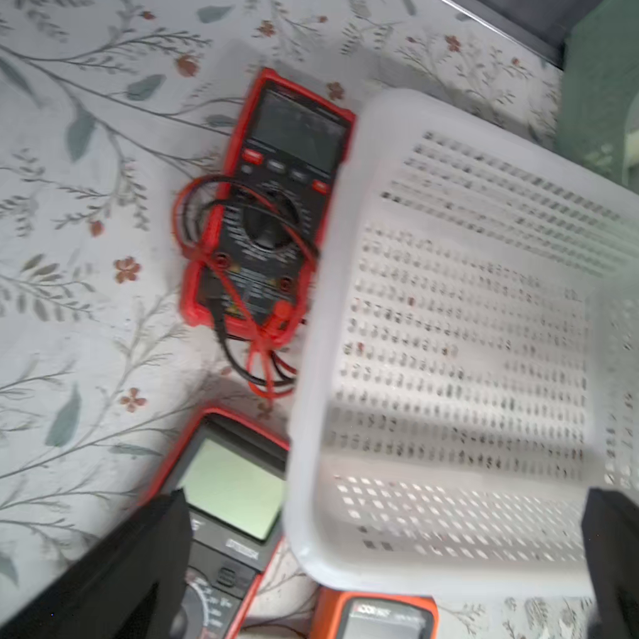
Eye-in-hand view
Q: In OpenGL-style texture coordinates with v = 0 at the bottom of the image, which has the smaller v, the red-booted black ANENG multimeter at column 224, row 461 or the orange multimeter at column 362, row 621?
A: the orange multimeter
Q: If a robot misplaced the red-booted black ANENG multimeter at column 224, row 461 onto the orange multimeter at column 362, row 621's location, which direction in the image fixes it, right or left?
A: left
Q: When passing the orange multimeter at column 362, row 621 over to the red-booted black ANENG multimeter at column 224, row 461, does the object travel leftward in the photo?
A: yes
Q: If the gripper slid straight sideways into the red multimeter at column 287, row 150, which side of the red multimeter at column 287, row 150, as the camera sees it, would take the hit, right or left?
A: right
Q: Would the test x > width / 2 evaluate to true for the white perforated basket at column 517, row 294?
A: yes
